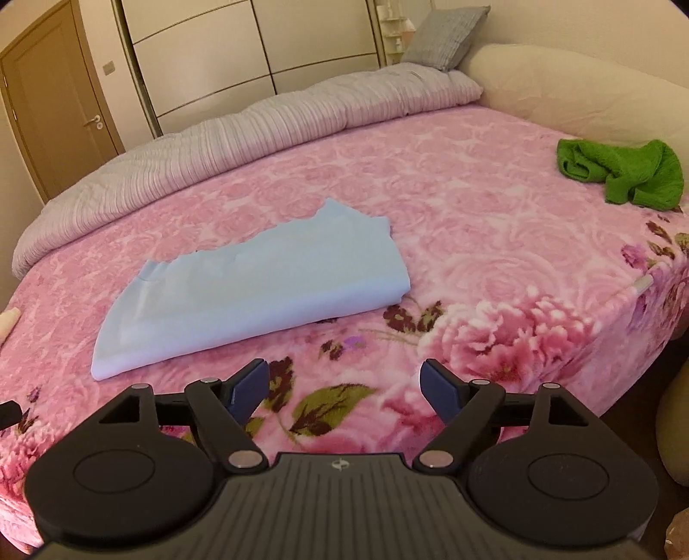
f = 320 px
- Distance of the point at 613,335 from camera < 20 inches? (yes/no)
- yes
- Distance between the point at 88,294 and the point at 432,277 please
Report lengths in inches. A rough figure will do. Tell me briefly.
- I'd say 28 inches.
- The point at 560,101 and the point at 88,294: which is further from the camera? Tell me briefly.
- The point at 560,101, I'd say.
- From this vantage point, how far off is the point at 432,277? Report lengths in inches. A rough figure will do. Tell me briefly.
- Approximately 15 inches.
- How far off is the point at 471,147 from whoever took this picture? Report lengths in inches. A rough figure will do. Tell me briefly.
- It's about 27 inches away.
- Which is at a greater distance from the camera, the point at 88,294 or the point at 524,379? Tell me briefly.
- It's the point at 88,294.
